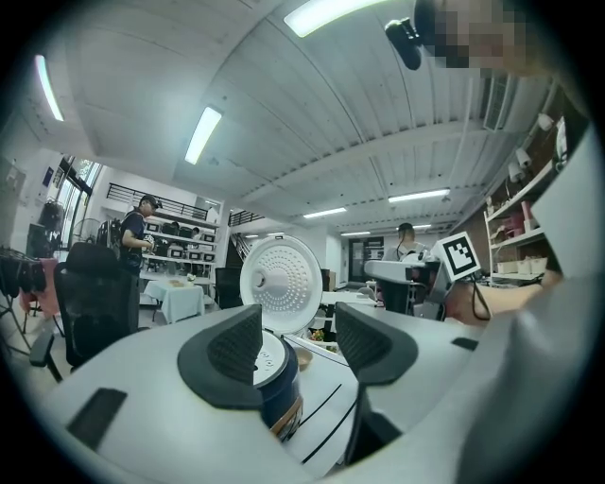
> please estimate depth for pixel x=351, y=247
About 5.78 m.
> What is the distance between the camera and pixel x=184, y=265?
About 5.13 m.
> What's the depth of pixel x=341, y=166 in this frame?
About 2.34 m.
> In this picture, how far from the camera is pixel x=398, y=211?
About 3.87 m.
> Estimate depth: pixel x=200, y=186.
About 2.94 m.
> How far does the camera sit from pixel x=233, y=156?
About 2.13 m.
